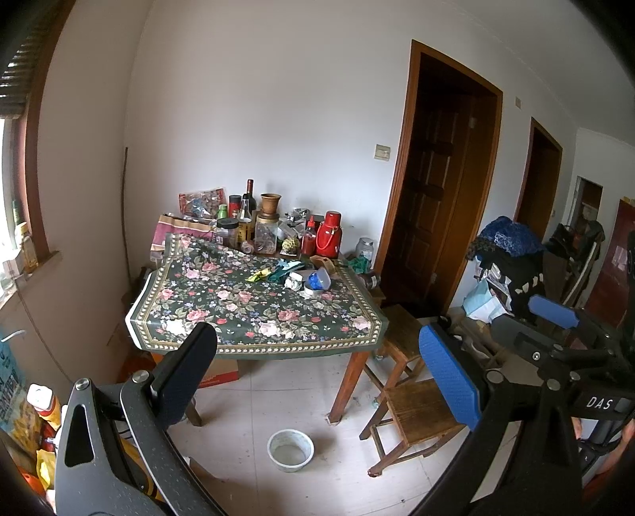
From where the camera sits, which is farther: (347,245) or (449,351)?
(347,245)

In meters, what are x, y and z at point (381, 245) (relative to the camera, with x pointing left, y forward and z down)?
(-0.403, 1.496, -0.062)

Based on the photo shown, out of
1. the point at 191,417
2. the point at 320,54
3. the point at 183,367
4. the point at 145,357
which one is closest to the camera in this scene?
the point at 183,367

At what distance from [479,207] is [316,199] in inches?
49.88

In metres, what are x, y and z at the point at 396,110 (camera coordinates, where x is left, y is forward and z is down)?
(-0.440, 1.134, -0.811)

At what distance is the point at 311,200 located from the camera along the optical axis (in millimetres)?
1290

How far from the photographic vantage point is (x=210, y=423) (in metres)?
0.89

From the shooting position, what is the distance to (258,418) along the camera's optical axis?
987 millimetres

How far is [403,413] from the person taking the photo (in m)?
0.67

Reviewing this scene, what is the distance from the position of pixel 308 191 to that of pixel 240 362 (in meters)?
1.05

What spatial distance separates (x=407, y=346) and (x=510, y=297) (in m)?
0.89

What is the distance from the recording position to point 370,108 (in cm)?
111.1

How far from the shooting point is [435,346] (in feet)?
0.30

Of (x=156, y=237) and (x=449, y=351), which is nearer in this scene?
(x=449, y=351)

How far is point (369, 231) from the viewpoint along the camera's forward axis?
56.87 inches

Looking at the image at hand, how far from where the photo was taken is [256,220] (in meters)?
0.98

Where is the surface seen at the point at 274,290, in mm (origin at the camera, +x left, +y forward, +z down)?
(141, 781, 113)

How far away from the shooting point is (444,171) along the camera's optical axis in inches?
71.55

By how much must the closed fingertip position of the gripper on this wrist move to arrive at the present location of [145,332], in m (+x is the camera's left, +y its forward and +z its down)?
(0.482, 0.405, 0.179)

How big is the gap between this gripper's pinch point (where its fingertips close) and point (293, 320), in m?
0.55

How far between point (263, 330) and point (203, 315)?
176 millimetres

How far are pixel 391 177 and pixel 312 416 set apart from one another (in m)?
1.38

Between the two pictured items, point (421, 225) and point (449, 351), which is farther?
point (421, 225)

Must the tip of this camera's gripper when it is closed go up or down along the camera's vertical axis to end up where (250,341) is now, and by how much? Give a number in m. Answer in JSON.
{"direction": "down", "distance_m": 0.196}

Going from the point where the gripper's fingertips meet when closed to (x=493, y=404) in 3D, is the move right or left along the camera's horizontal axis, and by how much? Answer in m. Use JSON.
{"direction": "right", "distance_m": 0.057}

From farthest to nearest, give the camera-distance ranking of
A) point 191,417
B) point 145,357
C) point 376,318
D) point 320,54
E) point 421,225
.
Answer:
point 421,225, point 145,357, point 320,54, point 191,417, point 376,318

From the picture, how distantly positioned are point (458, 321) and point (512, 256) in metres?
0.71
